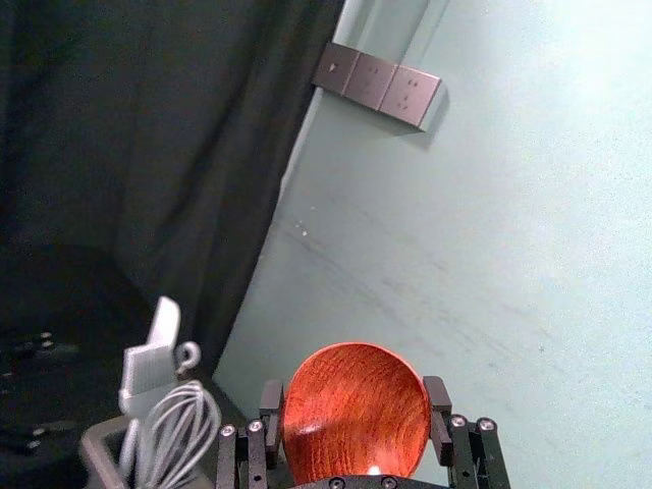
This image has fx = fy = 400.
1. What is the depth value of the spot at (x=153, y=31)?
66.6 centimetres
2. What is the depth value of the spot at (x=603, y=316)?
58.5 centimetres
3. What is the depth value of the spot at (x=133, y=42)?
65.8 centimetres
